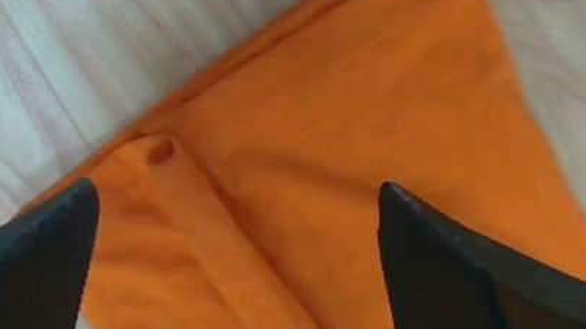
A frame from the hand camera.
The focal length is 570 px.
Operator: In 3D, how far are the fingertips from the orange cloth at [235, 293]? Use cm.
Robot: 9.6
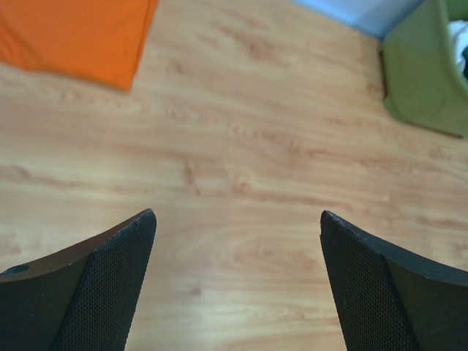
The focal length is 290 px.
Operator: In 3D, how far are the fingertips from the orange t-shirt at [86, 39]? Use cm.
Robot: 38.1
